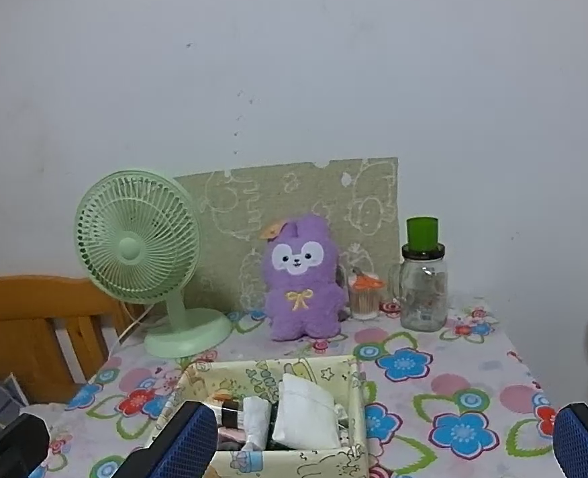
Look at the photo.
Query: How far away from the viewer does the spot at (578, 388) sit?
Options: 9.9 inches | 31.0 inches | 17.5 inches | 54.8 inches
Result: 31.0 inches
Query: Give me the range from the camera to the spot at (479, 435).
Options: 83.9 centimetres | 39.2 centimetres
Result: 39.2 centimetres
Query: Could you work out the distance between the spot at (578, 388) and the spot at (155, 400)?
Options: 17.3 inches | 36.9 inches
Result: 36.9 inches
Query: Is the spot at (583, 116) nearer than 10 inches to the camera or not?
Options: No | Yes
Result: No
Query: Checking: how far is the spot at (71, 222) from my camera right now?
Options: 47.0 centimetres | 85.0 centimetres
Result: 85.0 centimetres
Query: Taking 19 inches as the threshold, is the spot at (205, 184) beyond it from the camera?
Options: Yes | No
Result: Yes
